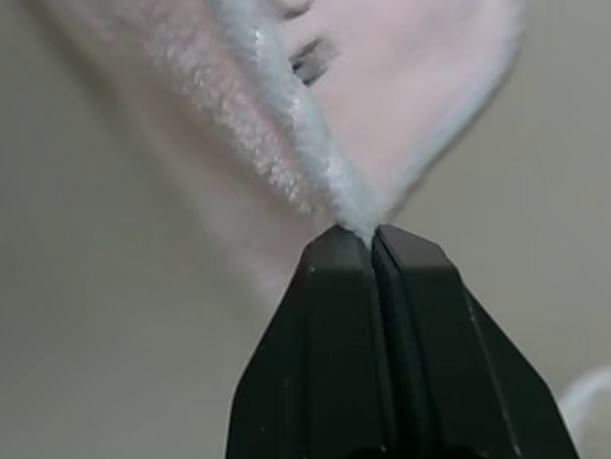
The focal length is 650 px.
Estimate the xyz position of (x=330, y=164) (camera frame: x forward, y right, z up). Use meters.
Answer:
(0.098, 0.004, 0.010)

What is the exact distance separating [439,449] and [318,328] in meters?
0.017

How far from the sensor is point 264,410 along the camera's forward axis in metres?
0.065

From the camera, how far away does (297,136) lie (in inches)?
4.02

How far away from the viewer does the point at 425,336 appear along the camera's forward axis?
0.069 metres

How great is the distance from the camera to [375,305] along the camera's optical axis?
7.5 cm

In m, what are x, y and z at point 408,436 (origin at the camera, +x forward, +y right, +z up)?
(0.065, 0.010, -0.020)

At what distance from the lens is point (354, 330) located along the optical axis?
7.0 cm

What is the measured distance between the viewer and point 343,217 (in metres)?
0.095

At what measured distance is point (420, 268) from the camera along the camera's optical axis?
0.078 metres

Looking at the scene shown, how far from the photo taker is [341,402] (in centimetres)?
6.3

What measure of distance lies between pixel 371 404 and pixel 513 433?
0.044ft

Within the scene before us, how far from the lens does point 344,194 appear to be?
9.6 centimetres

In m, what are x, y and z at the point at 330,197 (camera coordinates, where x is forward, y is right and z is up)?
(0.097, 0.004, 0.005)
